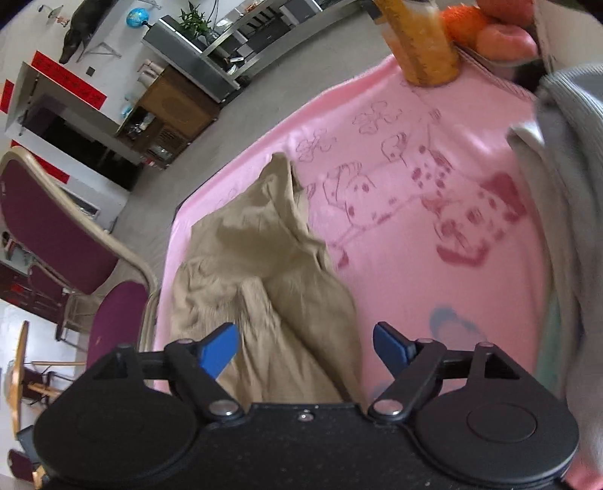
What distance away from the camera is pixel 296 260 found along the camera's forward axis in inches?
11.80

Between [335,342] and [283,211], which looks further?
[283,211]

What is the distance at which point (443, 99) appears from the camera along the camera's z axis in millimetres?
283

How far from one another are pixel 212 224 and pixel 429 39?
41.9 cm

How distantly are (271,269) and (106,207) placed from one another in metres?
4.00

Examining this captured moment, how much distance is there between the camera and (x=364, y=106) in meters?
0.36

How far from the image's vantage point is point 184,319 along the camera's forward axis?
382 mm

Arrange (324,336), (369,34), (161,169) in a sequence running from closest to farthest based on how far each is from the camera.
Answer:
(324,336) < (369,34) < (161,169)

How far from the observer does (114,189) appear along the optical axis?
122.14 inches

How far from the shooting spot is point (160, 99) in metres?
1.66

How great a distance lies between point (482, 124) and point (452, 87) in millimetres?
87

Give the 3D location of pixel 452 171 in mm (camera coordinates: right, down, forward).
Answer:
(146, -92, 248)

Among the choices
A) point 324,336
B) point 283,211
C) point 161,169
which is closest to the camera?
point 324,336

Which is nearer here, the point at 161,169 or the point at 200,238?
the point at 200,238

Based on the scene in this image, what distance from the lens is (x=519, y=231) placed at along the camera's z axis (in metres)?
0.19

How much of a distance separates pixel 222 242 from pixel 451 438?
1.302 feet

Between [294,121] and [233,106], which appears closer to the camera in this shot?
[294,121]

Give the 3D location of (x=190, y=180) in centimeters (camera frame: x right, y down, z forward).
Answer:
(-82.1, -56.5, 176.7)

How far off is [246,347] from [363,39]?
173.4cm

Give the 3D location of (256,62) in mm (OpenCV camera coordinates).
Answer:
(-416, -1598, 1802)

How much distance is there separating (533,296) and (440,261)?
0.296 feet

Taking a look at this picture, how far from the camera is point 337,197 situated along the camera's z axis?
0.33 metres

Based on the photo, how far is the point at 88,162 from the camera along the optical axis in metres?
2.94
